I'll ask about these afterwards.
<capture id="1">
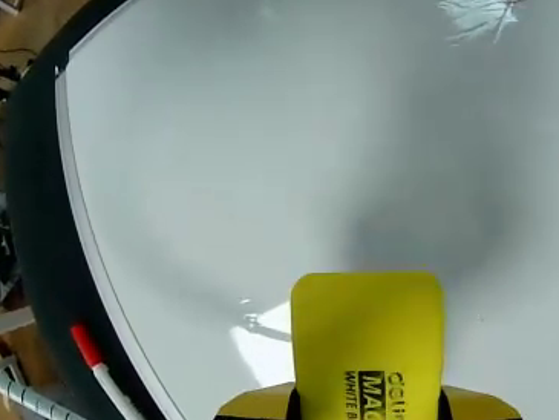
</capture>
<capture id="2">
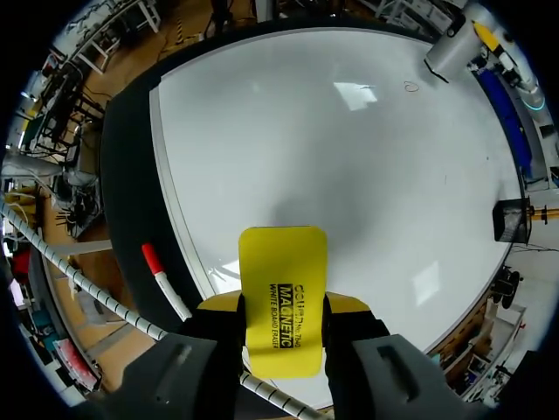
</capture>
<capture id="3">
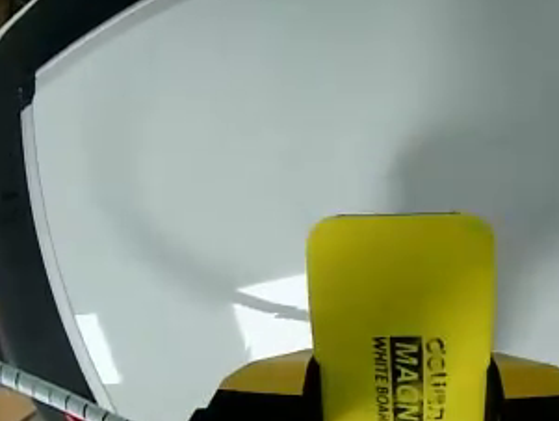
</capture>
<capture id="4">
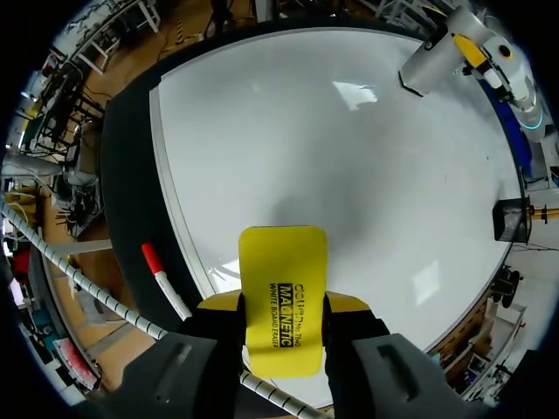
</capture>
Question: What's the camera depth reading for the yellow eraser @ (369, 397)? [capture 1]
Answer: In camera coordinates, the yellow eraser @ (369, 397) has a depth of 8.2 cm.

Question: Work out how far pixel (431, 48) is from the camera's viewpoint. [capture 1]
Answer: The distance from the camera to pixel (431, 48) is 17.2 cm.

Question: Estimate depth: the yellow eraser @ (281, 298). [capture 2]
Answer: The estimated depth of the yellow eraser @ (281, 298) from the camera is 8.8 cm.

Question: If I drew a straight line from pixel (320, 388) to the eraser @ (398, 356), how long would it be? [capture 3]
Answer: Pixel (320, 388) and the eraser @ (398, 356) sit about 2.2 cm from each other.

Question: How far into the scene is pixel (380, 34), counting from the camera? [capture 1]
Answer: The distance from the camera to pixel (380, 34) is 18.0 cm.

